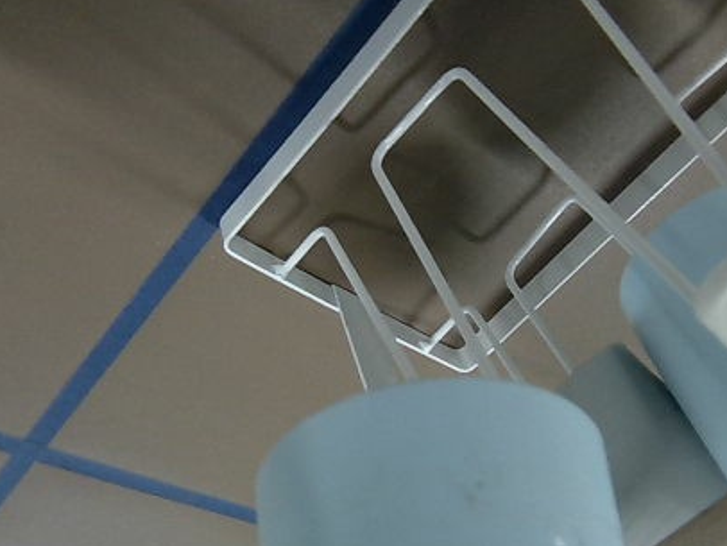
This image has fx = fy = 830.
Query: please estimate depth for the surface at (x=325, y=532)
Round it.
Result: 5 inches.
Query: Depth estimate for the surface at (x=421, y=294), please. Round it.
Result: 14 inches.
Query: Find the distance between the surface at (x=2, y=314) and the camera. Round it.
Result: 12 inches.
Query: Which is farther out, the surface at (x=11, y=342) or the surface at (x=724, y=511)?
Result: The surface at (x=11, y=342).
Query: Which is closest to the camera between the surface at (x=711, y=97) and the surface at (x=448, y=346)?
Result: The surface at (x=711, y=97).
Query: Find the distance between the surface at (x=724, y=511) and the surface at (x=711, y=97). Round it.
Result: 7 inches.
